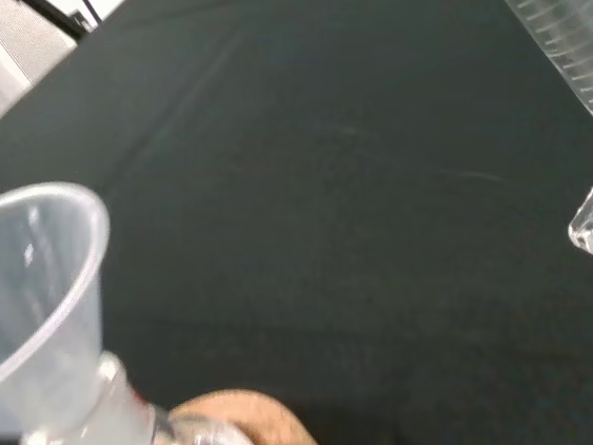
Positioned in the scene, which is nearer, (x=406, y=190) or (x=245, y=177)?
(x=406, y=190)

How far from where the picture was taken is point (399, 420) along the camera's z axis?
0.744ft

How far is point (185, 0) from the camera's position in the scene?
65.8 cm

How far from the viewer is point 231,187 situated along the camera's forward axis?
1.232 ft

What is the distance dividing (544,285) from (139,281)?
204 mm

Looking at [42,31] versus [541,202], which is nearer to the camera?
[541,202]

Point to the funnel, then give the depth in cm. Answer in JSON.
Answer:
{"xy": [27, 293], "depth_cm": 15.8}

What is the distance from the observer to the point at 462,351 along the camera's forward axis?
236mm

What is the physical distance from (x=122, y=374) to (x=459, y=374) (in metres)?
0.12

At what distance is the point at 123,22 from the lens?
68.4 cm

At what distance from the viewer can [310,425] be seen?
0.784ft

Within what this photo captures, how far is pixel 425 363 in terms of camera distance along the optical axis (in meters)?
0.24

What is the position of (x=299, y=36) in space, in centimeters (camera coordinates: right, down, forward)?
(0.2, -14.2, 49.0)

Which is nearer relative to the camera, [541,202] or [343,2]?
[541,202]

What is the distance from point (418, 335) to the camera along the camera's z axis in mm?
248

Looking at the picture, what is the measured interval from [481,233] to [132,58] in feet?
1.40

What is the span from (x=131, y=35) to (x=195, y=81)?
18.2 cm

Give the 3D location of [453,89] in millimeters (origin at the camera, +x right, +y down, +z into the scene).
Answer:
(88, -74, 358)
